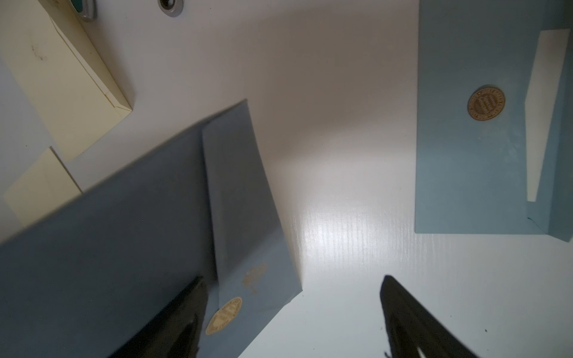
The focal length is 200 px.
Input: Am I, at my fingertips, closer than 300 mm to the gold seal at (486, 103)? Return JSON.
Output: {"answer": true}
